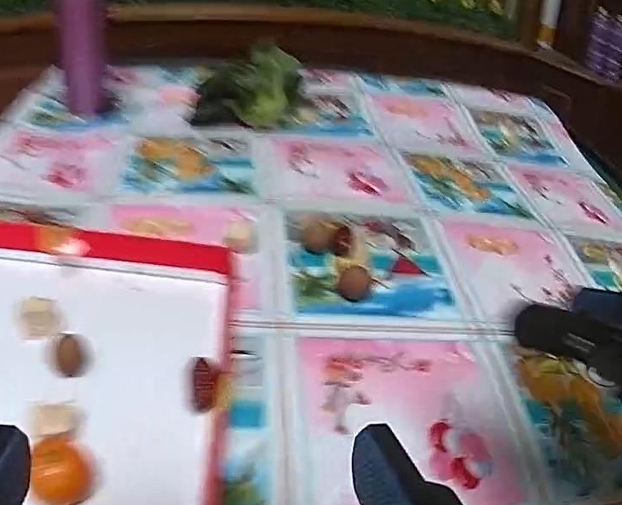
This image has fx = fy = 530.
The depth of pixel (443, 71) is 57.1 inches.
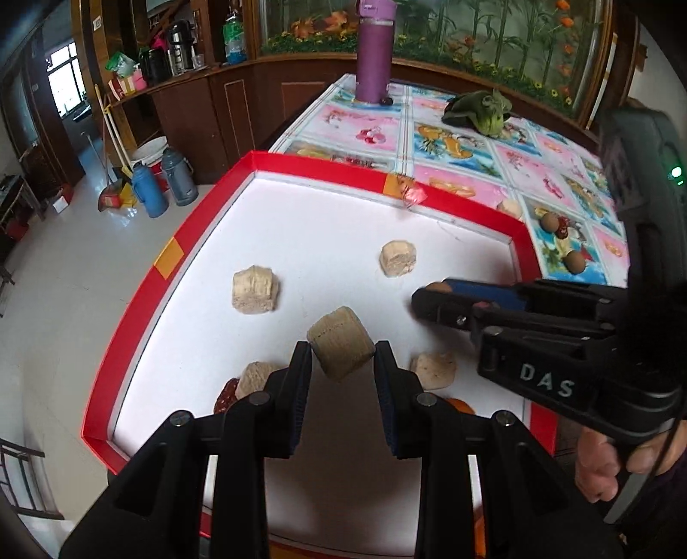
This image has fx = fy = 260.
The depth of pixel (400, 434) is 2.6 inches.
